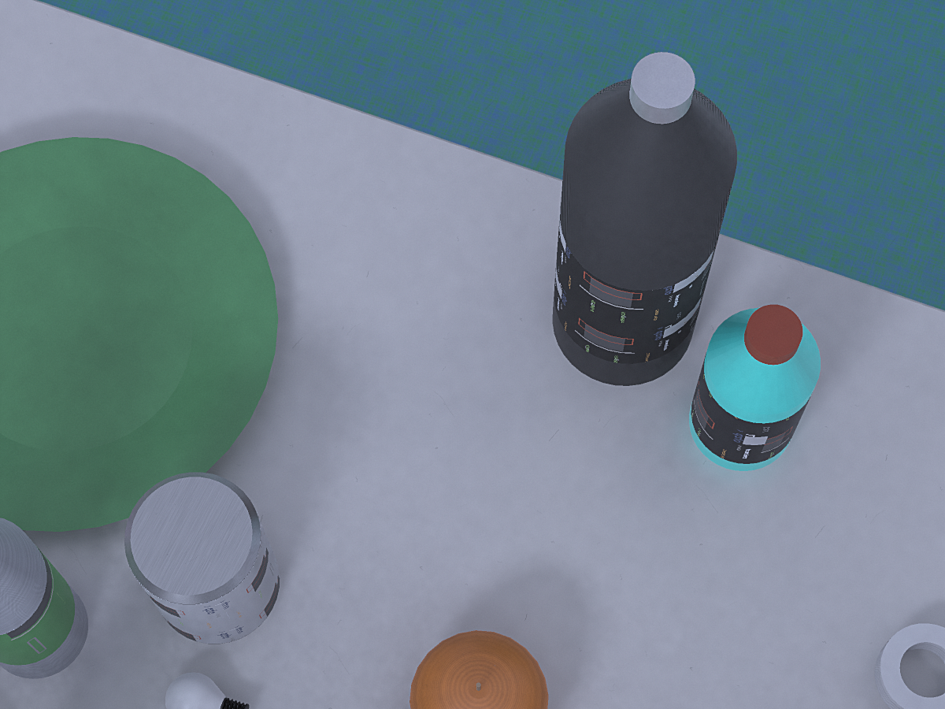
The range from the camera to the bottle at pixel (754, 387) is 108.1 centimeters.
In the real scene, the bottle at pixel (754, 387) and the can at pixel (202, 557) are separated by 31.3 centimeters, point to point.
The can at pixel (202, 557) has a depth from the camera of 106.3 centimeters.
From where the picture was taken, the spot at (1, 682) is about 115.2 centimeters away.
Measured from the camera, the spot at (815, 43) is 200.7 centimeters away.
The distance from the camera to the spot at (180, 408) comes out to 120.1 centimeters.
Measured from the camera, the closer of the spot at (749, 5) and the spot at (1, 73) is the spot at (1, 73).
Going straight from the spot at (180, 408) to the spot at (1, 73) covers 26.8 centimeters.
